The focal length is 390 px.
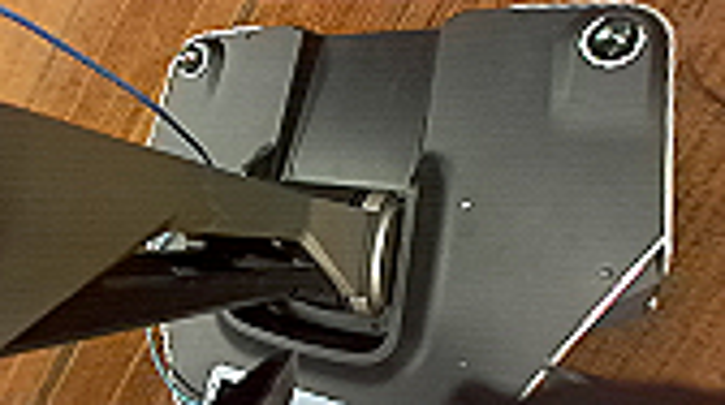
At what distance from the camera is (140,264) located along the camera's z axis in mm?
202

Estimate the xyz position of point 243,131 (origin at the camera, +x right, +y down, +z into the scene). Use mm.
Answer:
(-159, -96, 528)

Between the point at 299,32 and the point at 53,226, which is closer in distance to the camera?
the point at 53,226

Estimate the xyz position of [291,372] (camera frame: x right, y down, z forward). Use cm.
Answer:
(-2.2, 5.3, 12.1)

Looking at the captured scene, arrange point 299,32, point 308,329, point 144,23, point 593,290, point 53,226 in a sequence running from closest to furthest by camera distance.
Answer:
point 53,226 → point 593,290 → point 308,329 → point 299,32 → point 144,23

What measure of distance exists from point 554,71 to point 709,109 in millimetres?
327

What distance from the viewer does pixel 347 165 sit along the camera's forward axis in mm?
487

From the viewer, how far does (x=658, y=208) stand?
0.350 m

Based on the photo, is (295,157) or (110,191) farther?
(295,157)

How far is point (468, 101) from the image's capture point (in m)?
0.411

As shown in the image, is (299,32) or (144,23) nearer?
(299,32)

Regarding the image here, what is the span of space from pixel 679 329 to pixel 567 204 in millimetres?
338

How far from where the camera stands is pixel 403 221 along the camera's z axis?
39.7 cm

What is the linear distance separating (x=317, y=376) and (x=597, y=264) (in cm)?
29.8

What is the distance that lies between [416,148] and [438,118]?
0.043m

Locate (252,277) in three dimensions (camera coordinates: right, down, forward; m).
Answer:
(-0.064, 0.045, 0.231)

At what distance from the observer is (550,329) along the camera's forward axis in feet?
1.169

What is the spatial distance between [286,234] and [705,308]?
0.590m

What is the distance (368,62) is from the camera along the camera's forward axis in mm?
515

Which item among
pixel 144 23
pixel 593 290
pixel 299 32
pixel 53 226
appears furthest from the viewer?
pixel 144 23

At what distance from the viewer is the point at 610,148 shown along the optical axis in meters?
0.370

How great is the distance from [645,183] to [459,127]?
0.582 feet

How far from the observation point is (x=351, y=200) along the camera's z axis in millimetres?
414
